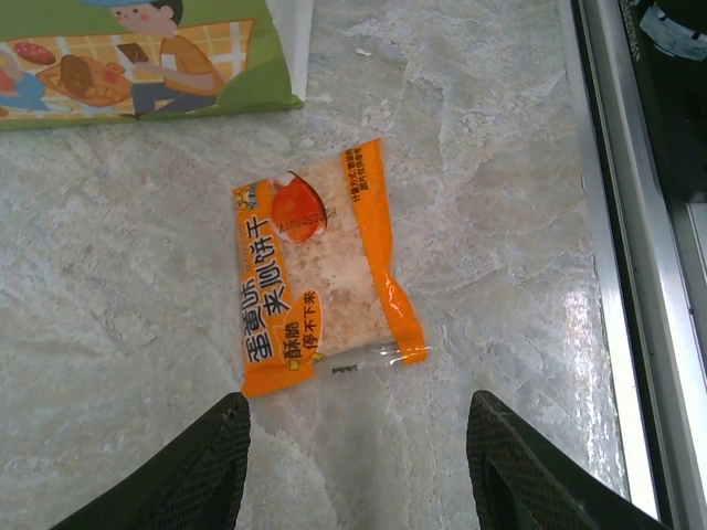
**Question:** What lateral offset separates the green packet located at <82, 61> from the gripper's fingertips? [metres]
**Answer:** 0.122 metres to the left

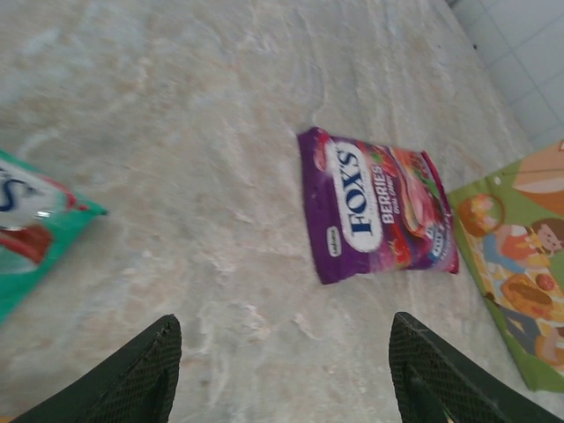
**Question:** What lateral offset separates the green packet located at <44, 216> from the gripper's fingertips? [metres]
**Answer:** 0.130 metres to the left

